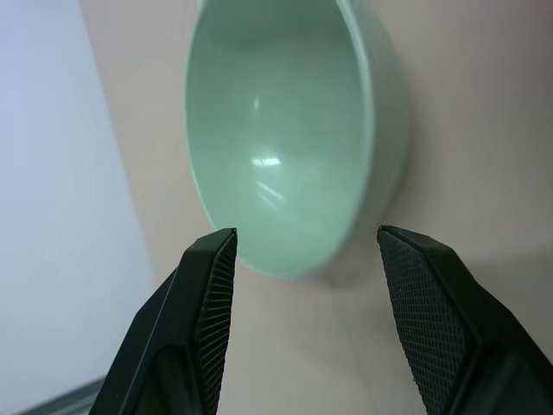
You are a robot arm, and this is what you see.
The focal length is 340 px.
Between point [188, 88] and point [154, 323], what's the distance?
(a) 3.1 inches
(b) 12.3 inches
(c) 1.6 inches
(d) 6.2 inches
d

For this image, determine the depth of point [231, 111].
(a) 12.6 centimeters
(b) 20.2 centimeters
b

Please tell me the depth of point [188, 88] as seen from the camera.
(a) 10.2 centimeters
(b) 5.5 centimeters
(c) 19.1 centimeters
c

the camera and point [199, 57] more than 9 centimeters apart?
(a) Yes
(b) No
a

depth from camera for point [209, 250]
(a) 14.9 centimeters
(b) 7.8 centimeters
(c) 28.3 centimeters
b

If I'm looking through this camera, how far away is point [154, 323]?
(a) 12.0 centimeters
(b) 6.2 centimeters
b

